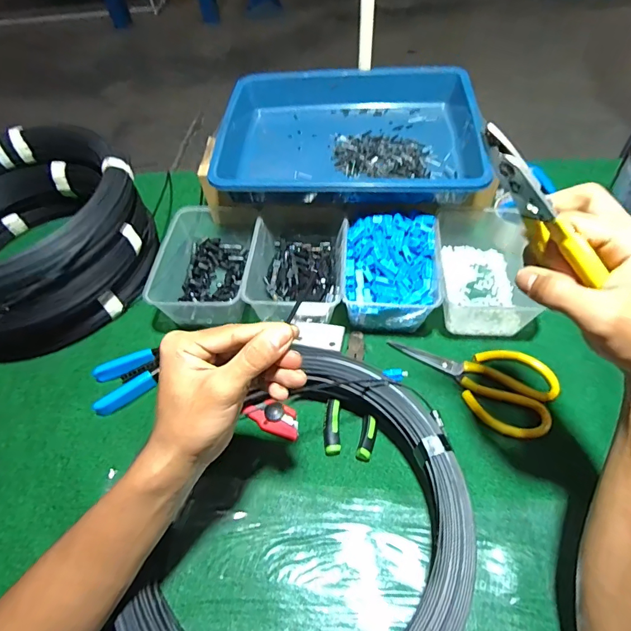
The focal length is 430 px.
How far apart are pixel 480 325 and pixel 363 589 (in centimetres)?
32.1

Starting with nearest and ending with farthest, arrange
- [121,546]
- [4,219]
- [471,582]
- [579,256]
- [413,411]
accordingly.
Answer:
[579,256]
[121,546]
[471,582]
[413,411]
[4,219]

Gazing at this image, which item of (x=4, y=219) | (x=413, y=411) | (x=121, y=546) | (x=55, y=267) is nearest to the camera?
(x=121, y=546)

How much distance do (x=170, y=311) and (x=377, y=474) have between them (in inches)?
12.33

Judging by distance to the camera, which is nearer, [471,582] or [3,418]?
[471,582]

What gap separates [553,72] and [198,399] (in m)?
2.847

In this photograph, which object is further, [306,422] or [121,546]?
[306,422]

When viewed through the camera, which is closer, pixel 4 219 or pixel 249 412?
pixel 249 412

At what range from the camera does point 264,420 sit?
0.465 metres

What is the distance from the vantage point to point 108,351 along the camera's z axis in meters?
0.557

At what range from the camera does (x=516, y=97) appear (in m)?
2.292

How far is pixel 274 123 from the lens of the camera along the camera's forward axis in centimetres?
67.4

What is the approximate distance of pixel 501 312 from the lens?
535mm

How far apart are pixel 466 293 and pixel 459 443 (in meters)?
0.203

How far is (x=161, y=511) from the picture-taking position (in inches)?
11.68

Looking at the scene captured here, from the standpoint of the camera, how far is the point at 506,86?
2.369 m

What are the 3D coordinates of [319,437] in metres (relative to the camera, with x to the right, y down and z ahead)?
(0.005, 0.132, 0.459)

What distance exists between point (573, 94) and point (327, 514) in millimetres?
2521

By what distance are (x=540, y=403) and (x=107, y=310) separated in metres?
0.537

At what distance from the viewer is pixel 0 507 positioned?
1.433 feet

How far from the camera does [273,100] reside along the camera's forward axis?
2.216 feet

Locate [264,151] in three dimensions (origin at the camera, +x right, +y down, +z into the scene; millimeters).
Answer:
(-75, -240, 624)

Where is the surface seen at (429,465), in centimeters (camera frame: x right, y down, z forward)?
(10.0, 13.3, 37.6)
